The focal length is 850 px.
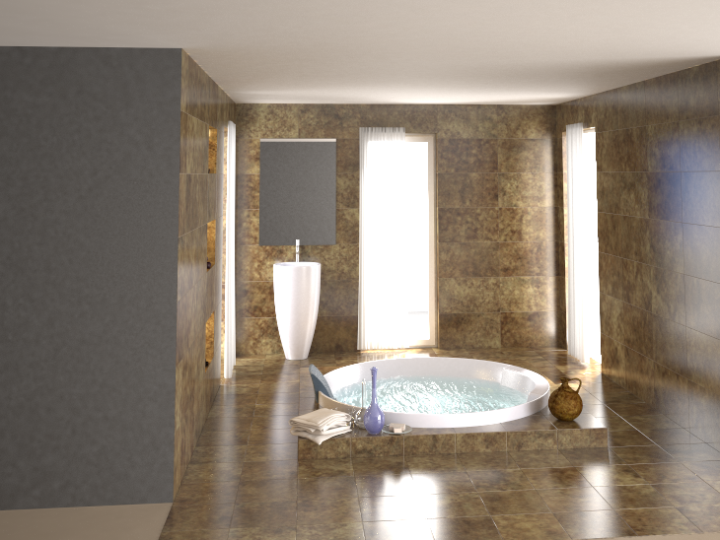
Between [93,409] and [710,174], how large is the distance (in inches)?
157

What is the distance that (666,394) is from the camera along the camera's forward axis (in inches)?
254

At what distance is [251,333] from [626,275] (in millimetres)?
3748

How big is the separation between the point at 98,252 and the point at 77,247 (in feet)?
0.38

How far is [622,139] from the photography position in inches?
274

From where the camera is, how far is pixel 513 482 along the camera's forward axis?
17.2 feet

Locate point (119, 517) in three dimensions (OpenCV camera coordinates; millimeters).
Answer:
(-1242, 1253, 4853)

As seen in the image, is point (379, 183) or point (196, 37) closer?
point (196, 37)

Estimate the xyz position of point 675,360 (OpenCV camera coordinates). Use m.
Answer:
(2.25, 0.63, 6.25)

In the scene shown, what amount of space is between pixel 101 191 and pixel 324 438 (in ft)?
6.82

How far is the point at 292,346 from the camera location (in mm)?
8502

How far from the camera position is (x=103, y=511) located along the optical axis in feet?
16.2

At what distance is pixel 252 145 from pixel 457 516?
16.0 ft

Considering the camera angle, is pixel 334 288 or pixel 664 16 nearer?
pixel 664 16

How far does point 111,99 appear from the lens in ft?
15.7

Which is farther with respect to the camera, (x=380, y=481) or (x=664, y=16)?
(x=380, y=481)

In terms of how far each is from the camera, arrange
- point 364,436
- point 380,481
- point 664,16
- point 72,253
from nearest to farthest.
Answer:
point 664,16
point 72,253
point 380,481
point 364,436

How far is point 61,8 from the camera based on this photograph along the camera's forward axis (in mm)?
3605

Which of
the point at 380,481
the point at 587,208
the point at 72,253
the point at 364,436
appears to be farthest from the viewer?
the point at 587,208

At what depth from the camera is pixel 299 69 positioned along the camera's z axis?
5.75m

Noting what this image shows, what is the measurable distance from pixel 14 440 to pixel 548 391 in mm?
3550

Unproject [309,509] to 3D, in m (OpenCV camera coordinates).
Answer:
(-0.26, 1.24, 4.90)

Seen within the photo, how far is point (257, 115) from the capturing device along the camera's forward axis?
8588 mm
